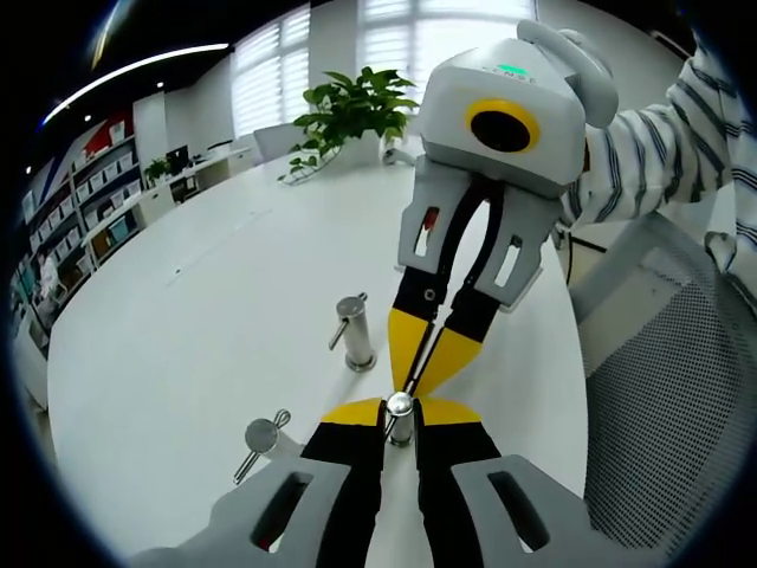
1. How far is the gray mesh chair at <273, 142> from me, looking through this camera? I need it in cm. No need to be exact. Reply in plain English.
106 cm from the camera.
